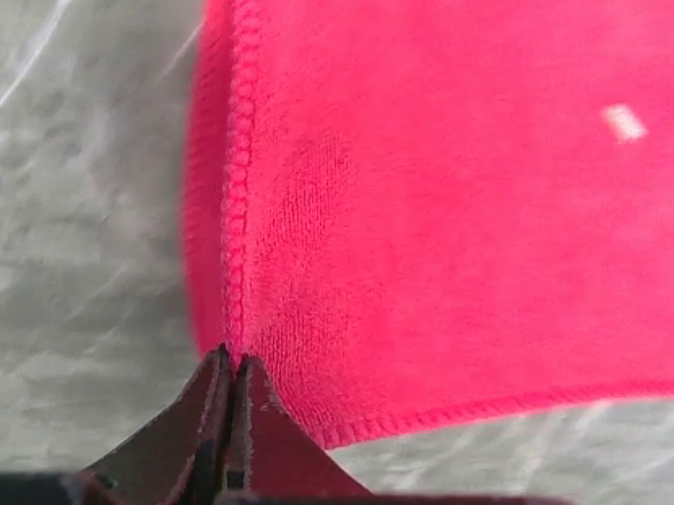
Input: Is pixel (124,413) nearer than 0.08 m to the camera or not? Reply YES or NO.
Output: NO
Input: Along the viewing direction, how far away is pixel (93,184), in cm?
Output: 18 cm
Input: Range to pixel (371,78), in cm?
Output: 19 cm
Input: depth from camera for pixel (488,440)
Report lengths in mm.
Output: 291 mm
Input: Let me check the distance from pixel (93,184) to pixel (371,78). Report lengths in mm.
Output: 85 mm
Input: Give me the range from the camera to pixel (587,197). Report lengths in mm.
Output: 222 mm
